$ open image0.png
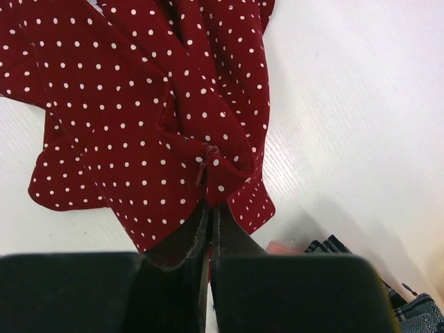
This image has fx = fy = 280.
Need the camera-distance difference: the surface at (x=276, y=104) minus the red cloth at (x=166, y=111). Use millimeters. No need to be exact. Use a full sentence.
Seen from the camera, the surface at (x=276, y=104) lies further off than the red cloth at (x=166, y=111) by about 57mm.
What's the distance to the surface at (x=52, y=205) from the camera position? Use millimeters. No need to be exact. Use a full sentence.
The range from the camera to the surface at (x=52, y=205) is 234mm.
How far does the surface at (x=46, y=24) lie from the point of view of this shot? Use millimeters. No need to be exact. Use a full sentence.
The depth at the surface at (x=46, y=24) is 192mm.
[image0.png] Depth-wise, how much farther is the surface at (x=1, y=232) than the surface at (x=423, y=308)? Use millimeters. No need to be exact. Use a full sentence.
The surface at (x=1, y=232) sits deeper in the scene than the surface at (x=423, y=308), by 40mm.
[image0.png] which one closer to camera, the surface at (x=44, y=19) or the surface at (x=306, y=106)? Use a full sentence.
Measured from the camera, the closer of the surface at (x=44, y=19) and the surface at (x=306, y=106) is the surface at (x=44, y=19).
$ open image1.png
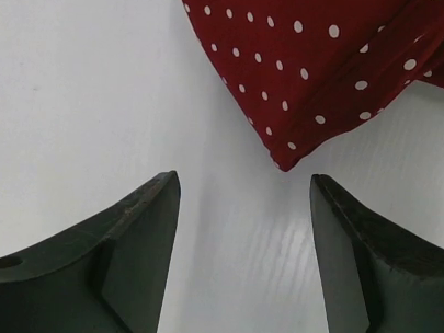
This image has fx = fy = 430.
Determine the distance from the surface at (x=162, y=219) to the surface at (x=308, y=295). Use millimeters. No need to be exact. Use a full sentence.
The estimated distance from the surface at (x=308, y=295) to the surface at (x=162, y=219) is 94mm.
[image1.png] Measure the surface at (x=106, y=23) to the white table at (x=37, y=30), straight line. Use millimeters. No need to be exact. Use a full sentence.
distance from the surface at (x=106, y=23) to the white table at (x=37, y=30) is roughly 37mm
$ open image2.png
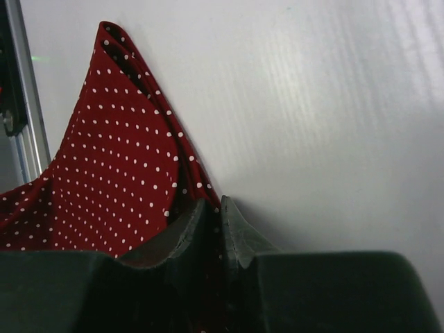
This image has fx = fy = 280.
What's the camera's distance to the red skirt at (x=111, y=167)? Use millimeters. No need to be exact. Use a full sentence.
The distance between the lens and the red skirt at (x=111, y=167) is 185mm.
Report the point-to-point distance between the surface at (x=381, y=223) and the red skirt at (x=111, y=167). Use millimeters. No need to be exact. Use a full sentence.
A straight line from the surface at (x=381, y=223) to the red skirt at (x=111, y=167) would be 161mm long.
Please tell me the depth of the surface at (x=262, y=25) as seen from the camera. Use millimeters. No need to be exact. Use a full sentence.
From the viewpoint of this photo, the surface at (x=262, y=25) is 116mm away.
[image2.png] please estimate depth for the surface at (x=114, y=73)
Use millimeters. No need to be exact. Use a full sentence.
By my estimate, the surface at (x=114, y=73) is 165mm from the camera.
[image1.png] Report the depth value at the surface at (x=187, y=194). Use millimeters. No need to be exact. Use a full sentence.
The depth of the surface at (x=187, y=194) is 204mm.
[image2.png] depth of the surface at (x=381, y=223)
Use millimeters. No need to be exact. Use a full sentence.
From the lens, the surface at (x=381, y=223) is about 97mm away.
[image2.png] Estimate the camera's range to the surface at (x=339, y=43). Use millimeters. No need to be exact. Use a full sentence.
By my estimate, the surface at (x=339, y=43) is 98mm from the camera.
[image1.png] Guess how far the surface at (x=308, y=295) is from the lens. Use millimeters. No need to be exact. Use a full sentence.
Relative to the camera, the surface at (x=308, y=295) sits at a depth of 197mm.
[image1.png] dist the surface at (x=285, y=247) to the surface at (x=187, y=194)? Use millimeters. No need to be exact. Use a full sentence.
Measured in 3D, the distance from the surface at (x=285, y=247) to the surface at (x=187, y=194) is 51mm.
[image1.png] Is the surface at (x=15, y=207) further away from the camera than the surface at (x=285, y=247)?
Yes
